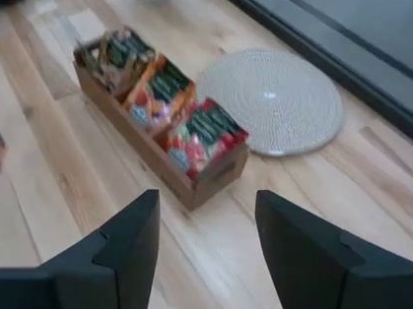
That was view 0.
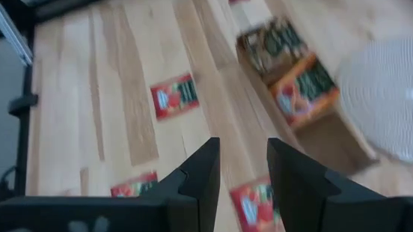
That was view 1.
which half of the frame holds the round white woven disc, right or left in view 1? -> right
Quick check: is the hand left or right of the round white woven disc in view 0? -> left
